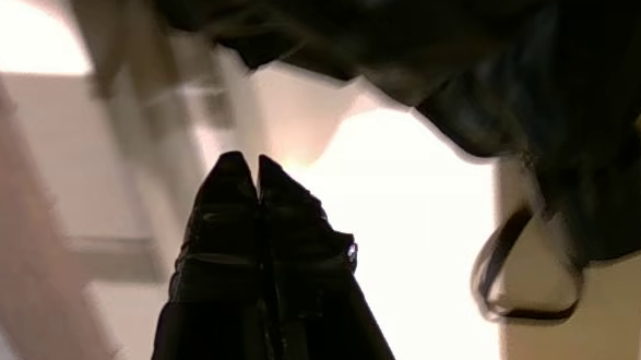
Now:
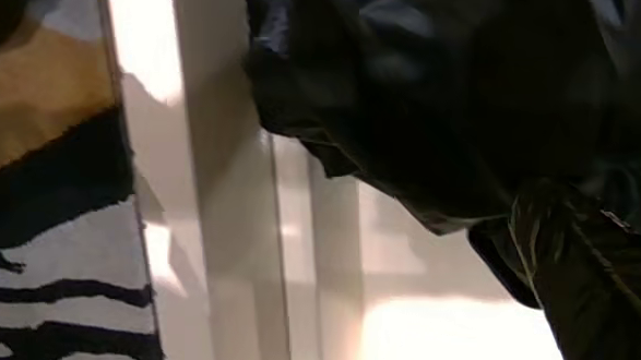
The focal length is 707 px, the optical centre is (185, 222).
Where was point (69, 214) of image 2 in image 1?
out of view
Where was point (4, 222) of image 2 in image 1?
out of view
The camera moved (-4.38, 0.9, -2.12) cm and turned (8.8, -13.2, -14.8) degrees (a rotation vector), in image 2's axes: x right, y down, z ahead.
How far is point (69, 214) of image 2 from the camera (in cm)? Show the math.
Same point in image 1: out of view, so can't triangulate
Estimated depth ≈ 75.8 cm
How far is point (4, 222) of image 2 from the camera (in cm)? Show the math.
Same point in image 1: out of view, so can't triangulate
Estimated depth ≈ 80.6 cm
